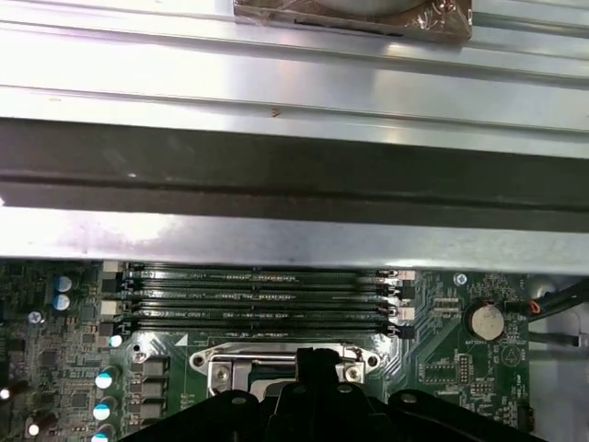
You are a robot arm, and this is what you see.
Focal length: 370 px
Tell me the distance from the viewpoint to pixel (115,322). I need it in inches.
The depth is 6.8 inches.
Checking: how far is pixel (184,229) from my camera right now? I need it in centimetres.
It's roughly 5.0 centimetres from the lens.
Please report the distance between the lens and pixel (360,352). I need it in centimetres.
Estimated at 19.9 centimetres.
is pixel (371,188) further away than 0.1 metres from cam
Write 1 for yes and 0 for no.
0
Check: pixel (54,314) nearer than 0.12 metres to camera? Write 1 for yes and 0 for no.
0
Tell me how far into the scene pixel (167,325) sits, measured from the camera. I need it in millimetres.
190 millimetres.
